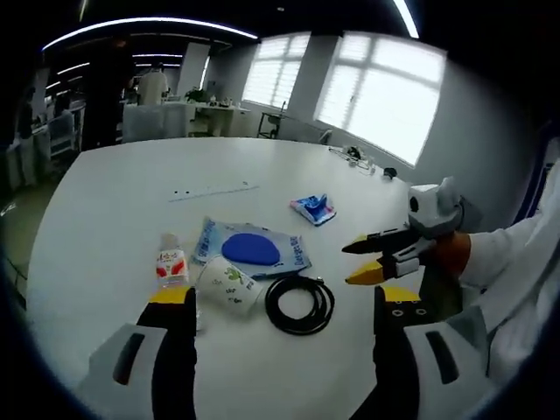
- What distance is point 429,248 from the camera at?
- approximately 18.5 cm
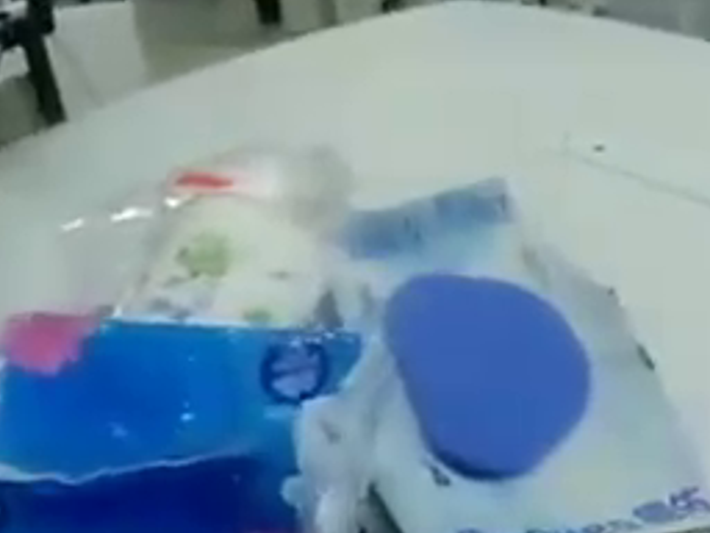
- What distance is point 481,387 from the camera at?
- approximately 21.0 cm
